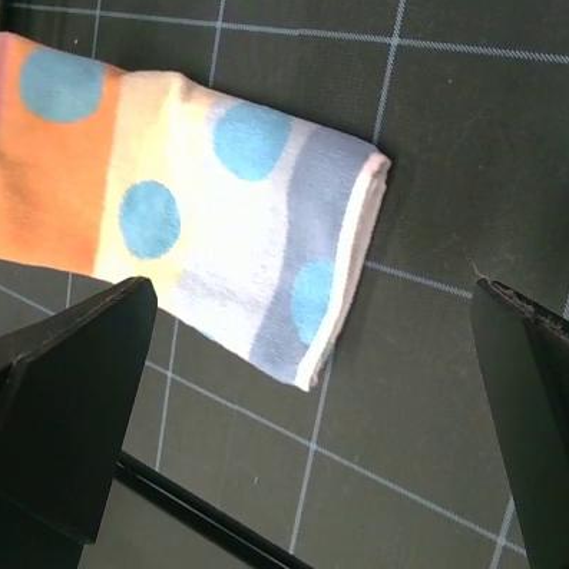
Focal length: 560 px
### To center the gripper on the pastel towel at (119,174), go left or right?
That's left.

### Give the along-axis distance from the fingertip plane to the pastel towel at (119,174). [centimeters]
15 centimetres along the approach axis.

